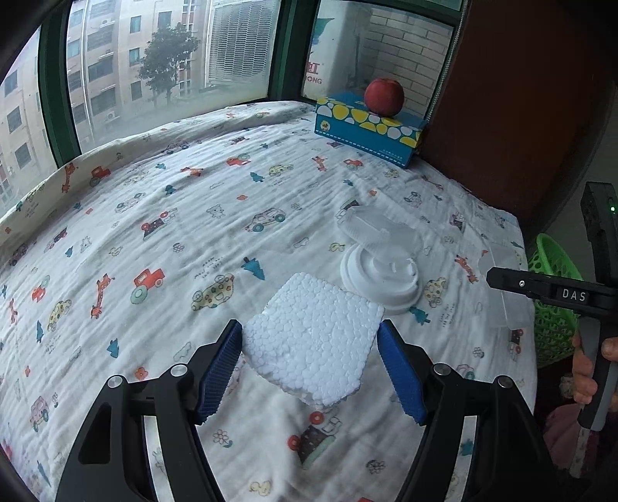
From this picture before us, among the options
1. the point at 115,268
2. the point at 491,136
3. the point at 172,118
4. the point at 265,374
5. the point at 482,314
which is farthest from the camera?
the point at 172,118

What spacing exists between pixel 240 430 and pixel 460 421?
154 millimetres

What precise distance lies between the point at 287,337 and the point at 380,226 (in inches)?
7.75

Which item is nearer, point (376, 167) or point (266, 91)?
point (376, 167)

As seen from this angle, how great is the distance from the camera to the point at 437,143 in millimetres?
411

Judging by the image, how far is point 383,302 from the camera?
0.721ft

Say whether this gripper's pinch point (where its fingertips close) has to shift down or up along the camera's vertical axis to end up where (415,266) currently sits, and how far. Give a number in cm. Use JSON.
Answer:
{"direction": "up", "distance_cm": 3.1}

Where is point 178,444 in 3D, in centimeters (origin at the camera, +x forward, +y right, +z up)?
(3.9, -3.2, -4.5)

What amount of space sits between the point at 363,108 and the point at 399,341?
1.559ft

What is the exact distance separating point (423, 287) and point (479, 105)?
40.2cm

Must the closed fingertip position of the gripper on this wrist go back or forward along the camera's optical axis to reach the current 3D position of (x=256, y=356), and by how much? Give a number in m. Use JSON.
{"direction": "back", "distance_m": 0.028}

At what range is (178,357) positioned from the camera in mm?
164

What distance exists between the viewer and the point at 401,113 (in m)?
0.43

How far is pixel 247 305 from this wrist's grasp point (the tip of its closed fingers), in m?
0.09

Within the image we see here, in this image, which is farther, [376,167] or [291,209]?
[376,167]

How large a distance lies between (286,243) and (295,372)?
0.579 feet

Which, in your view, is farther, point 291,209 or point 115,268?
point 291,209

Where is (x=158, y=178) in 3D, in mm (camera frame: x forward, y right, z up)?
(307, -238, 133)

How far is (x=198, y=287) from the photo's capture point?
0.681 feet

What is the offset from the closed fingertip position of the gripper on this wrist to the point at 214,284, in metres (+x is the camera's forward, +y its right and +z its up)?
(0.081, -0.089, 0.014)

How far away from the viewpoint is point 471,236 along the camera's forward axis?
0.32m

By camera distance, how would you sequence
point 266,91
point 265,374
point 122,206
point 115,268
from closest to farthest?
point 265,374 → point 115,268 → point 122,206 → point 266,91

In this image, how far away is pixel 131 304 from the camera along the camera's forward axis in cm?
18.2

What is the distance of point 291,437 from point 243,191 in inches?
11.50

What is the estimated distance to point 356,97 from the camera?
1.569 ft

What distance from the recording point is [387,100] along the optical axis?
36.1 centimetres

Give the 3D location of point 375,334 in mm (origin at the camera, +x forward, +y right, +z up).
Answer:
(110, 33, -36)
